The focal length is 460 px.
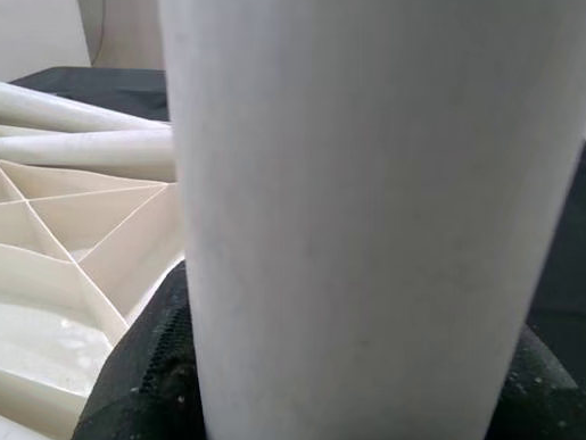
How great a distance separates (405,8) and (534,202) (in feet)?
0.08

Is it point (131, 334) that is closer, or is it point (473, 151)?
point (473, 151)

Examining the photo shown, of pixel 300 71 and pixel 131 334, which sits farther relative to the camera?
pixel 131 334

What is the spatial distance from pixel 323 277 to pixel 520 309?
2.6 cm

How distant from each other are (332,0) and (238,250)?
0.03m

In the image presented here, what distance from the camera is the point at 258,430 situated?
55mm

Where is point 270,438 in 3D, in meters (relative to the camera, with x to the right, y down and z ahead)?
(-0.003, 0.026, 0.055)

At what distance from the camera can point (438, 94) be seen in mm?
44

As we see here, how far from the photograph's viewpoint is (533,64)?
0.04 m

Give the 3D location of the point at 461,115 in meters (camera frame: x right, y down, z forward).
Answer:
(0.016, -0.010, 0.045)

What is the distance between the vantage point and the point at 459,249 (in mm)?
50

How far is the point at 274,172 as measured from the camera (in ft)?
0.16

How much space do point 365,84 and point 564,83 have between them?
19 millimetres

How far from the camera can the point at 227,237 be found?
5.5 cm

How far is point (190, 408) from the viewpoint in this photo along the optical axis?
5.9cm

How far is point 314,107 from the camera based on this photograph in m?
0.04

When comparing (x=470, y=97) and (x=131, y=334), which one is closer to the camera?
(x=470, y=97)

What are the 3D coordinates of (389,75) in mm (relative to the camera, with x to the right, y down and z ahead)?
(9, -14, 43)

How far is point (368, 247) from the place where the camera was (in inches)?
1.99
